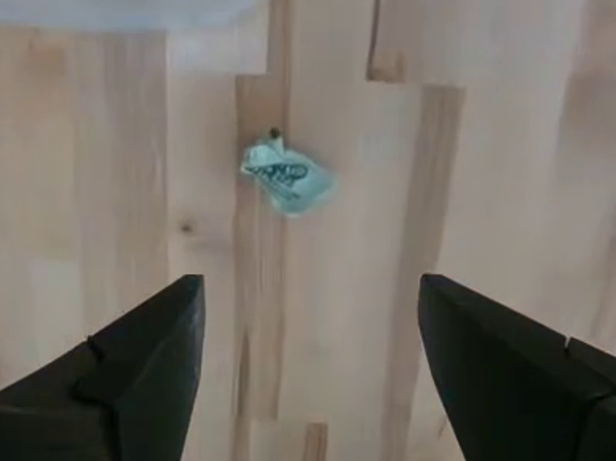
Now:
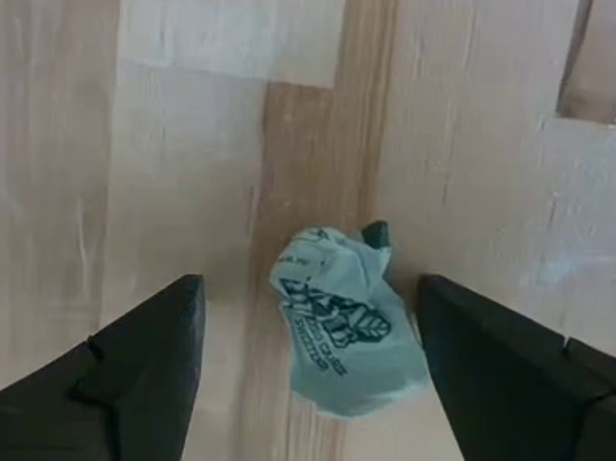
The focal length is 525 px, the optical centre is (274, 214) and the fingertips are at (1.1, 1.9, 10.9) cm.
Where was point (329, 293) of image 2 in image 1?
[271, 165]
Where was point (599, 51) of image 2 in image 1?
[382, 49]
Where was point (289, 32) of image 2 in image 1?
[244, 51]
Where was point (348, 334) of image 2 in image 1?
[290, 180]
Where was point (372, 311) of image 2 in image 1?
[293, 165]
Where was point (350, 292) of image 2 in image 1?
[280, 161]
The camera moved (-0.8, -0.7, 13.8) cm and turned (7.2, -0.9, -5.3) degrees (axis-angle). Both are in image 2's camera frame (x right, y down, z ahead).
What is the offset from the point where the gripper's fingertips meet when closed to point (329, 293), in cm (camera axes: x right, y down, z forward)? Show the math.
In image 1: (271, 165)
Lens distortion: small
Without the rotation = (271, 165) rotated by (-7.2, 0.9, 5.3) degrees = (281, 231)
Shift in y = 231 - 293 = -62 px
Pixels from centre = 231 - 214 = 17 px
Depth = (focal length * move down - pixels from centre * move ahead) / shift = (525 * (-0.7) - 17 * 13.8) / (-62) = (-367.5 - 234.6) / (-62) = -602.1 / (-62) = 9.7 cm
Right of the camera = (x - centre x) * depth / focal length = (329 - 274) * 9.7 / 525 = 1.0 cm
Down from the camera = (y - centre y) * depth / focal length = (293 - 214) * 9.7 / 525 = 1.5 cm
From the fingertips = (right, down, depth) - fingertips = (1.0, 1.5, 9.7) - (1.1, 1.9, 10.9) = (-0.1, -0.4, -1.2) cm
If I closed now, would that point be between the fingertips? yes
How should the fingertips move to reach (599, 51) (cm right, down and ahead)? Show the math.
In image 1: (382, 49)
Lens distortion: small
Without the rotation = (382, 49) rotated by (-7.2, 0.9, 5.3) degrees = (399, 129)
Shift in x = 399 - 599 = -200 px
Pixels from centre = 399 - 274 = 125 px
Depth = (focal length * move right - pixels from centre * move ahead) / shift = (525 * (-0.8) - 125 * 13.8) / (-200) = (-420 - 1725) / (-200) = -2145 / (-200) = 10.7 cm
Right of the camera = (x - centre x) * depth / focal length = (599 - 274) * 10.7 / 525 = 6.6 cm
Down from the camera = (y - centre y) * depth / focal length = (51 - 214) * 10.7 / 525 = -3.3 cm
From the fingertips = (right, down, depth) - fingertips = (6.6, -3.3, 10.7) - (1.1, 1.9, 10.9) = (5.5, -5.2, -0.2) cm
If I closed now, would that point be between the fingertips? no
